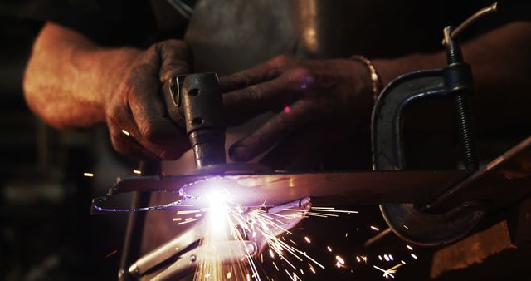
The real-world distance between the black metal tool at (x=199, y=114) and the silver bracelet at (x=371, y=74) is approximately 12.6 inches.
